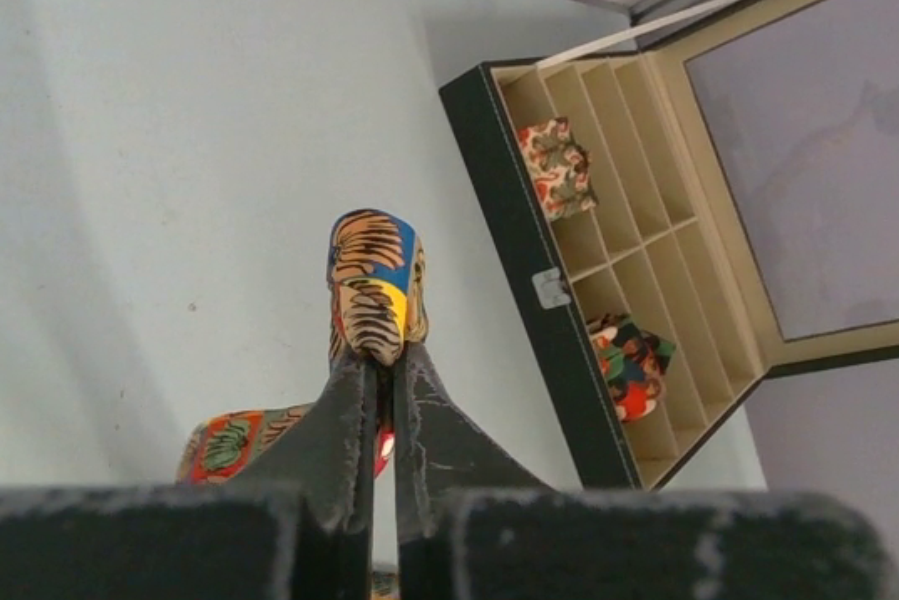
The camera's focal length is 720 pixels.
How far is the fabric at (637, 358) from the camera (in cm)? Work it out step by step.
Real span ≈ 6.9 cm
Edges: (622, 315), (654, 408)
Apparent span = √((654 - 622)² + (408 - 315)²) = 98 px
Depth = focal length × real span / apparent span = 720 × 6.9 / 98 = 50.7 cm
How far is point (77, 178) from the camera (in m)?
0.35
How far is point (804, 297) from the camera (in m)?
0.67
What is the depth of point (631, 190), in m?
0.64
